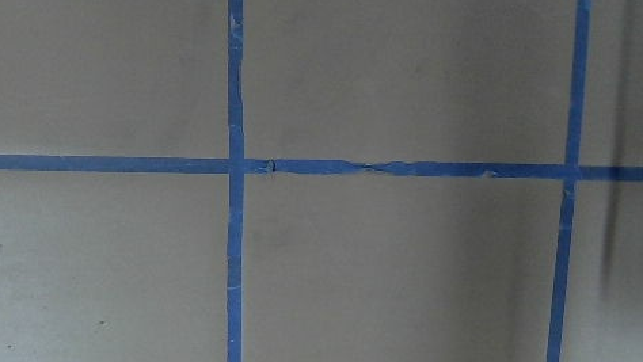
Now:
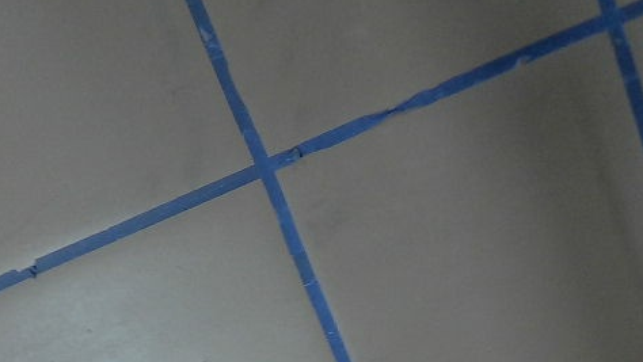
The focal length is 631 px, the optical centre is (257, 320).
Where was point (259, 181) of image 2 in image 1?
[226, 175]
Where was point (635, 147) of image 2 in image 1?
[547, 287]
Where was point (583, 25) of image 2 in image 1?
[547, 168]
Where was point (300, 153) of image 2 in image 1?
[273, 168]
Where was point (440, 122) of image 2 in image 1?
[402, 196]
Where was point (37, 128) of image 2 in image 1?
[34, 29]
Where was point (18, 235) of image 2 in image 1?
out of view
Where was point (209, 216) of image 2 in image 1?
[166, 187]
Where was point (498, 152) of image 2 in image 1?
[439, 243]
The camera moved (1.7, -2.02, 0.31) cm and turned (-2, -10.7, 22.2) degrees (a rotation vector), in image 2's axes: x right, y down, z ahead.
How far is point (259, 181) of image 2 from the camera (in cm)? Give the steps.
Same point in image 1: (226, 175)
Lens distortion: small
With the camera's turn undone = (226, 175) rotated by (2, 10.7, -22.2) degrees = (284, 152)
Parallax in y = 152 - 181 = -29 px
Pixels from centre = 152 - 320 = -168 px
Depth = (focal length · move down - pixels from centre · move ahead) / parallax = (631 · (-2.02) - (-168) · 0.31) / (-29) = (-1274.62 - (-52.08)) / (-29) = -1222.54 / (-29) = 42.2 cm
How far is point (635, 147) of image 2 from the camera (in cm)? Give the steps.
Same point in image 1: (547, 287)
Lens distortion: small
With the camera's turn undone = (547, 287) rotated by (2, 10.7, -22.2) degrees = (660, 117)
Parallax in y = 117 - 147 = -30 px
Pixels from centre = 117 - 320 = -203 px
Depth = (focal length · move down - pixels from centre · move ahead) / parallax = (631 · (-2.02) - (-203) · 0.31) / (-30) = (-1274.62 - (-62.93)) / (-30) = -1211.69 / (-30) = 40.4 cm
